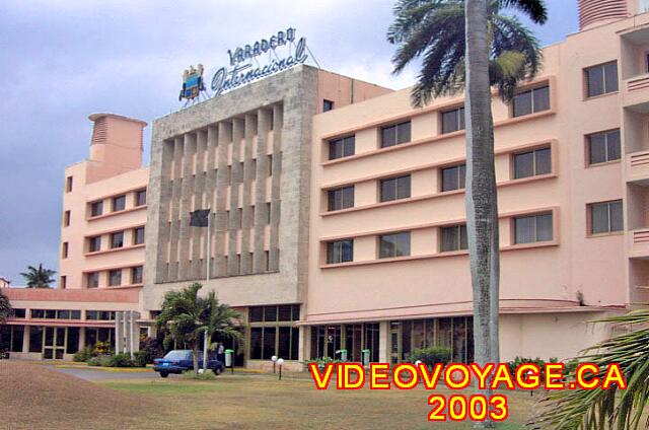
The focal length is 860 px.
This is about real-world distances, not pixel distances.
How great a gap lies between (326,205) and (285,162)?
418 centimetres

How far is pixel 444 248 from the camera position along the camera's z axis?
150 ft

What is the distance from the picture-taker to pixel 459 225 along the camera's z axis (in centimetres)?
4488

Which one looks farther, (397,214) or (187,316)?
(397,214)

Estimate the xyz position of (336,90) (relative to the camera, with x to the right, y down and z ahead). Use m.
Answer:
(0.77, -8.22, 56.84)

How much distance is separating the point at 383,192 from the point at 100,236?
3658 cm

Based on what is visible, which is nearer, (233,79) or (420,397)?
(420,397)

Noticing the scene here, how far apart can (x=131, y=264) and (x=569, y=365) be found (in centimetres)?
6989

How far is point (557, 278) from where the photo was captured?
39344mm

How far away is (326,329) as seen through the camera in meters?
51.7

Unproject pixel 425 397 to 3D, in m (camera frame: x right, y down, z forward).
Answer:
(3.52, 6.35, 29.97)

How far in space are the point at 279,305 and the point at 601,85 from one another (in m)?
25.7

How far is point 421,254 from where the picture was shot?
1825 inches

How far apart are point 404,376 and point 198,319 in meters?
10.4

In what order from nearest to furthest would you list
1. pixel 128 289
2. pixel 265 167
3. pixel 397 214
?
pixel 397 214, pixel 265 167, pixel 128 289

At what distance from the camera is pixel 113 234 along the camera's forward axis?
7644cm

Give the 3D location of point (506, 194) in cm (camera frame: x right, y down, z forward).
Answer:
(901, -103, 4250)

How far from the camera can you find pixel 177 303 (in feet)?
136

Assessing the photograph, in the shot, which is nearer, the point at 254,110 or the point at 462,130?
the point at 462,130

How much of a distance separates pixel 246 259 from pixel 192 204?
8.64 m

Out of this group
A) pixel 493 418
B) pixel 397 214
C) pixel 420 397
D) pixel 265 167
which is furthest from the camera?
pixel 265 167

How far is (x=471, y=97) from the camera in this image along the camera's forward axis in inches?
938

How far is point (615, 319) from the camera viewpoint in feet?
14.6
